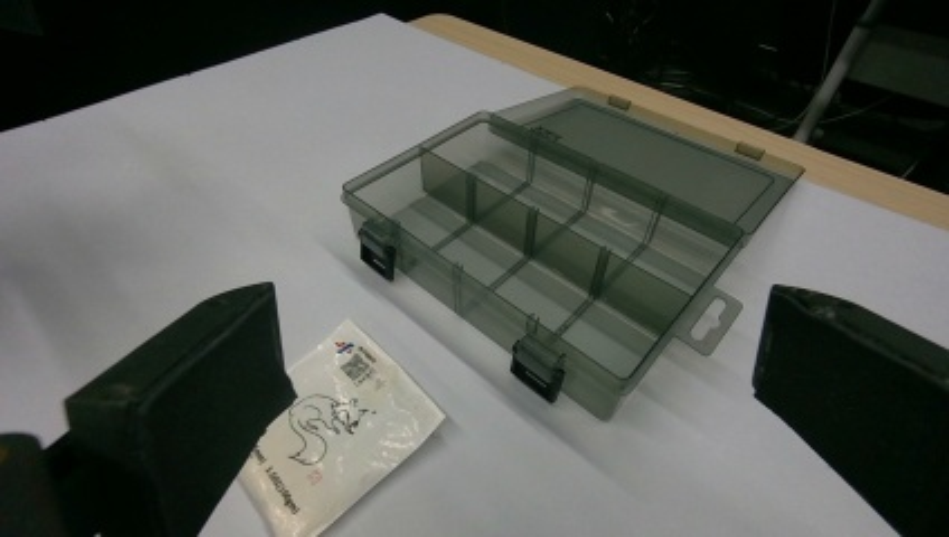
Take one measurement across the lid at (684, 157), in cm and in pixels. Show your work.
Actual size ~ 19.9 cm
Opposite edges: (551, 94), (775, 201)
Size in the image = sqrt((775 - 551)**2 + (201 - 94)**2) = 248 px
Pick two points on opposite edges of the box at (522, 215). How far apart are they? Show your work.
Actual size ~ 21.6 cm
Opposite edges: (394, 158), (737, 312)
Size in the image = sqrt((737 - 394)**2 + (312 - 158)**2) = 376 px
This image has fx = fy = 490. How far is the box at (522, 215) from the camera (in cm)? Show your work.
Distance from the camera = focal length * actual size / size in the image = 490 * 21.6 / 376 = 28.1 cm
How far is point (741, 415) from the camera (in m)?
0.235
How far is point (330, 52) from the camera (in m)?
0.517
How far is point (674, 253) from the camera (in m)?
0.307
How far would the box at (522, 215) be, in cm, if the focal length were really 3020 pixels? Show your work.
Distance from the camera = focal length * actual size / size in the image = 3020 * 21.6 / 376 = 173.5 cm
